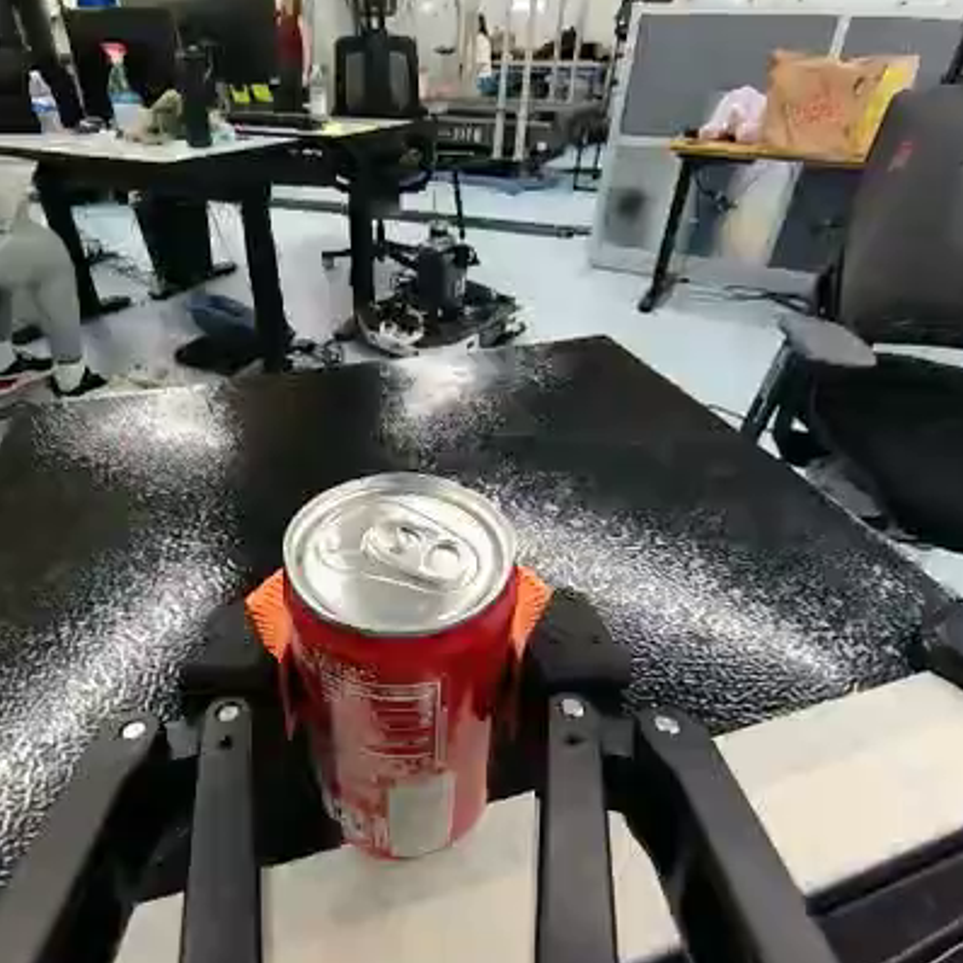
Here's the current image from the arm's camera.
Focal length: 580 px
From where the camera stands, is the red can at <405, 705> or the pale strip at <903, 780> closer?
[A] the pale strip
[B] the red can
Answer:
[B]
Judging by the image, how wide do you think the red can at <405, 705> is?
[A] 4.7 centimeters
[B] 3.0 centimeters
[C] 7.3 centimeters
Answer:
[A]
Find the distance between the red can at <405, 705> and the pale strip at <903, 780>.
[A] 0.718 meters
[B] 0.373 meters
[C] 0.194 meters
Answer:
[C]
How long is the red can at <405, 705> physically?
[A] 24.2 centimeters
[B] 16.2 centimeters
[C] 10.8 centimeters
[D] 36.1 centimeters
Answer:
[C]
